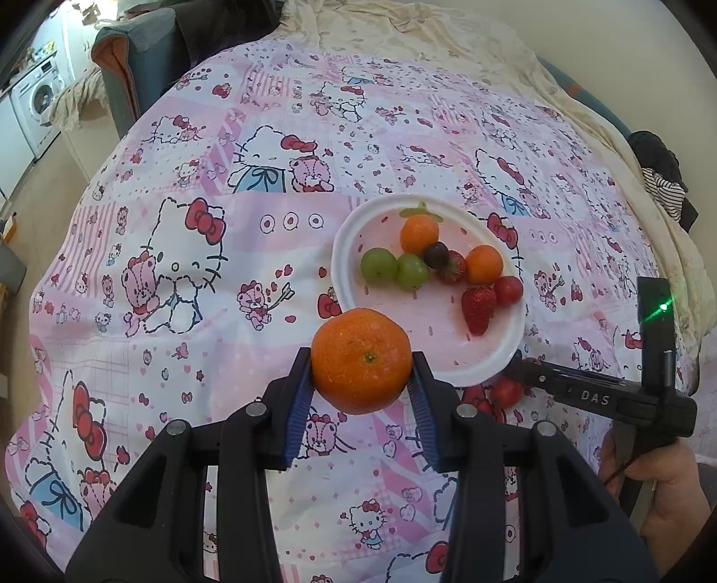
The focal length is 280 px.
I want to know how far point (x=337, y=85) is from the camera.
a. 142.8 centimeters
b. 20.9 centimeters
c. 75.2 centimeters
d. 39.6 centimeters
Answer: d.
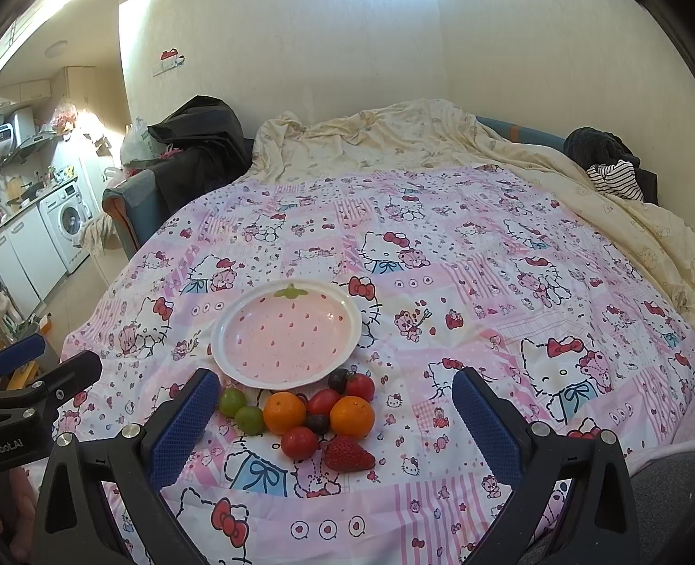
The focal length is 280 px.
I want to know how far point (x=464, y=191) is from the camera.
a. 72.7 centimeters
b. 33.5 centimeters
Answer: a.
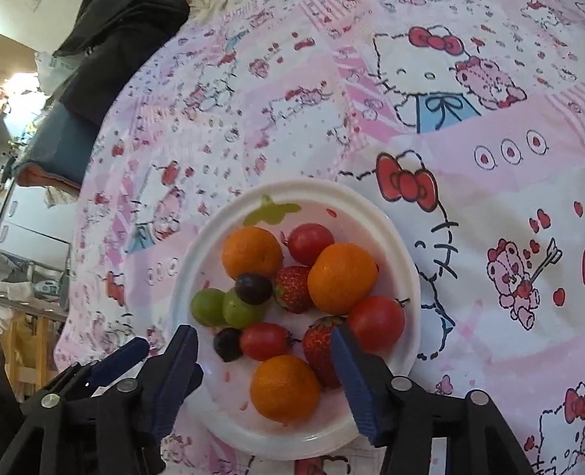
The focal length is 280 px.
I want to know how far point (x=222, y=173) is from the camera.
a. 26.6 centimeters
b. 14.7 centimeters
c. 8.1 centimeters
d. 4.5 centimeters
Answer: a.
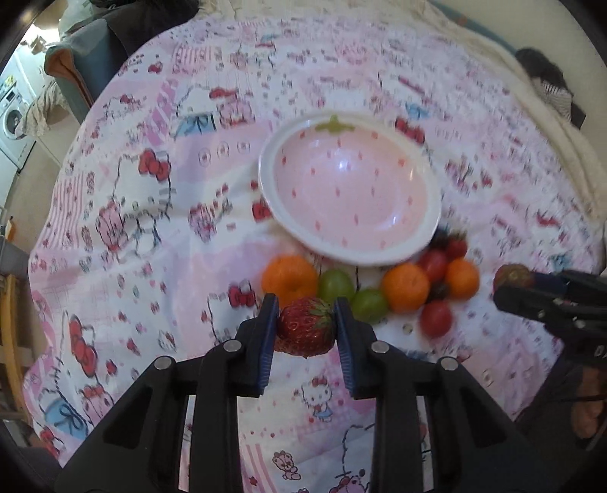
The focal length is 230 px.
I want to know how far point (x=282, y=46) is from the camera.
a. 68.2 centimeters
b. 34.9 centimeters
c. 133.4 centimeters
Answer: b.
